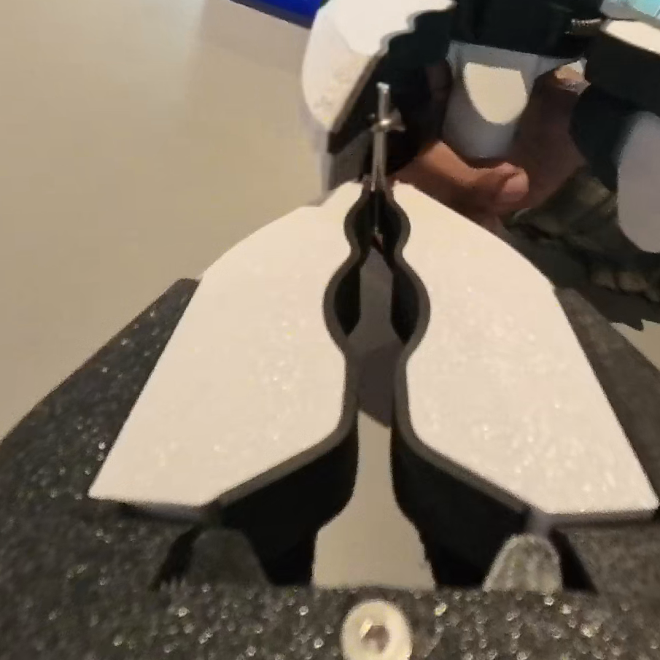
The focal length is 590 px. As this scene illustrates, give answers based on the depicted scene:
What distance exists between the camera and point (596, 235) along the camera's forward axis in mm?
303

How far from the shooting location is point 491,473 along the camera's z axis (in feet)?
0.23

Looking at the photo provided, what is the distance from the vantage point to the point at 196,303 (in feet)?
0.30

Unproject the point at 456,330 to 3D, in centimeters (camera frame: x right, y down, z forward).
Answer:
(1.9, -0.1, 8.6)

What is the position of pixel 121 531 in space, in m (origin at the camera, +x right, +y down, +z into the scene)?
(-0.021, 0.020, 0.067)

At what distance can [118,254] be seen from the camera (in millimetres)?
268

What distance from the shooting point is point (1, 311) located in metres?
0.24

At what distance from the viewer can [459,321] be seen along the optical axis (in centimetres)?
8.8

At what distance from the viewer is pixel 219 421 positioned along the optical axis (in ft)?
0.25

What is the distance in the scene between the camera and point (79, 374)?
0.08m

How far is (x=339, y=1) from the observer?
0.14 metres

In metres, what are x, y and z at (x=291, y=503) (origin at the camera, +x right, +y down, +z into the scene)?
(-0.004, 0.019, 0.073)
